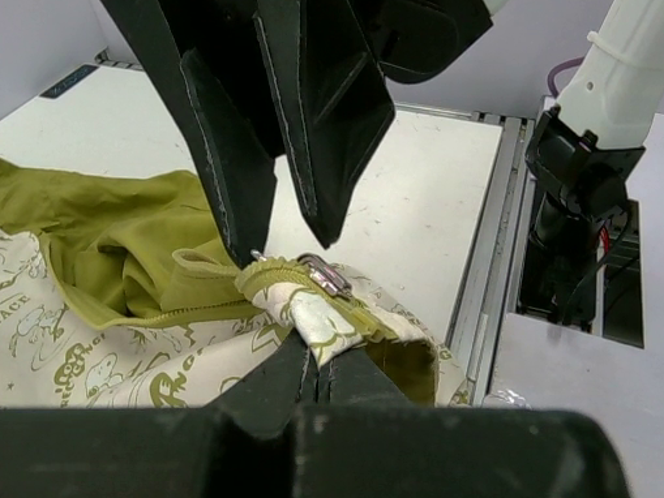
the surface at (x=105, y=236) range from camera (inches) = 19.1
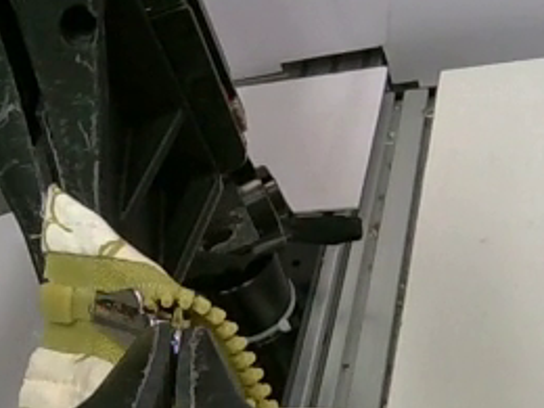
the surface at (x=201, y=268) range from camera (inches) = 18.0
